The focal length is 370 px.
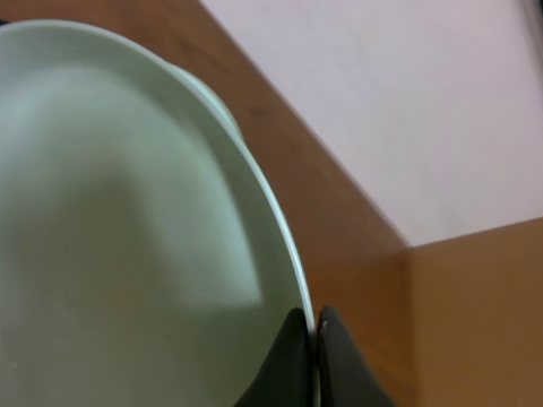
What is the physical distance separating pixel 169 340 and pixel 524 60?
0.630 meters

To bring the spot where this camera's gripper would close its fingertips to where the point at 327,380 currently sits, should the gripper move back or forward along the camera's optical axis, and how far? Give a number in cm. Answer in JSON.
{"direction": "back", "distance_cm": 3.3}

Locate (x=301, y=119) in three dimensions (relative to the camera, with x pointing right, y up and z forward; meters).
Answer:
(0.056, 0.154, 0.668)

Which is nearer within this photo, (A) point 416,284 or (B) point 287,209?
(B) point 287,209

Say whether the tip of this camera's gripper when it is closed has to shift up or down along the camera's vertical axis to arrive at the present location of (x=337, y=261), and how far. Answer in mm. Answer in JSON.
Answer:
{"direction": "down", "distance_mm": 64}

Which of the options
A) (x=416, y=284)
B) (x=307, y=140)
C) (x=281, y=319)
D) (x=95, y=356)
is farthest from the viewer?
(x=416, y=284)

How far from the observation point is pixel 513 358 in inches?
25.71

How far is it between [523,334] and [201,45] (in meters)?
0.760

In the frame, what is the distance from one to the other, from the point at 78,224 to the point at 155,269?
31mm

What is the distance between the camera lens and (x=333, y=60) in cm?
57.3

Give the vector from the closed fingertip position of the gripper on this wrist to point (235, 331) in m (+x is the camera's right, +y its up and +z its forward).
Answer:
(-0.018, -0.003, 0.013)

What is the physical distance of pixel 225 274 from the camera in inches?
4.12

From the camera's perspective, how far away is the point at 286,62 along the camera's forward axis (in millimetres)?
591

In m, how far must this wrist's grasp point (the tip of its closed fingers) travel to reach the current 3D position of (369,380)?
0.037

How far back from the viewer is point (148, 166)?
0.108m

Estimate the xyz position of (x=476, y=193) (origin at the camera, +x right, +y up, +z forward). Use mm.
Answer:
(431, 20, 734)

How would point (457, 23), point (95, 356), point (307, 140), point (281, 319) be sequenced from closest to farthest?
point (281, 319)
point (95, 356)
point (457, 23)
point (307, 140)

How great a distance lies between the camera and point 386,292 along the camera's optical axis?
72.3cm

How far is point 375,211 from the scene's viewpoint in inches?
31.48

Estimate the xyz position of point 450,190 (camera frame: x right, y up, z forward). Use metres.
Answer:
(0.378, 0.027, 0.742)

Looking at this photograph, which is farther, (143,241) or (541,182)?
(541,182)

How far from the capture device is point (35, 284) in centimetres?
13.1

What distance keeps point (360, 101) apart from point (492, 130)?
0.244 meters

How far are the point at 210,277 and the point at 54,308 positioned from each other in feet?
0.206

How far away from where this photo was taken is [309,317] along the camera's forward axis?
0.283 feet

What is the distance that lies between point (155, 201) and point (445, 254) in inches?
34.51

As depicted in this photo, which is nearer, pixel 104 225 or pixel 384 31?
pixel 104 225
